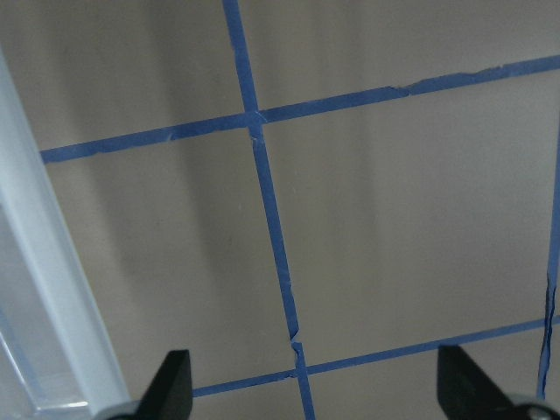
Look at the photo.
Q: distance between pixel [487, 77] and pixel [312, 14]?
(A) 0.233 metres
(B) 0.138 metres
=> B
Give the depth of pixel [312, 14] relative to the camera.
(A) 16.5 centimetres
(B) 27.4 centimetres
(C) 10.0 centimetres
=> B
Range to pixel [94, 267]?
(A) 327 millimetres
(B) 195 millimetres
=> A
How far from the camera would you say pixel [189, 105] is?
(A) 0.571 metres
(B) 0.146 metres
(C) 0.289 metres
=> C
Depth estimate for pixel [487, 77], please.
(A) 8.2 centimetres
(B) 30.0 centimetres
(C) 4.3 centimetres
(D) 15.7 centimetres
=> B
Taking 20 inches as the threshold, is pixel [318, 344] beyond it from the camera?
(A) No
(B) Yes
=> A
